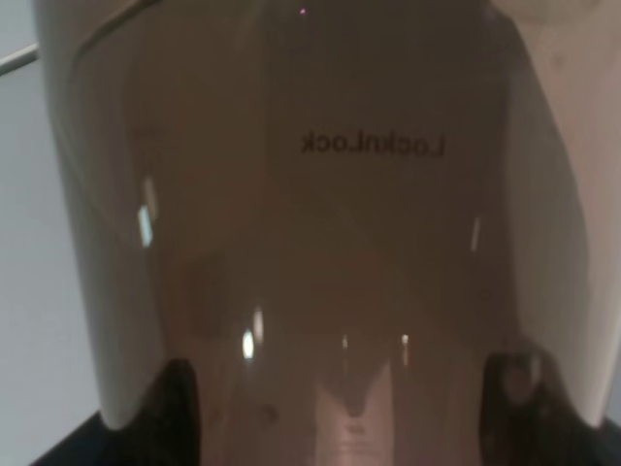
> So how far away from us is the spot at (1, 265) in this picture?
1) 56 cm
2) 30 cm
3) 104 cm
2)
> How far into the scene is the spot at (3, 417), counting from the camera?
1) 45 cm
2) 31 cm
2)
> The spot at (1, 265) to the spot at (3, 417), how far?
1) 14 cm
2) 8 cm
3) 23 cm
2)
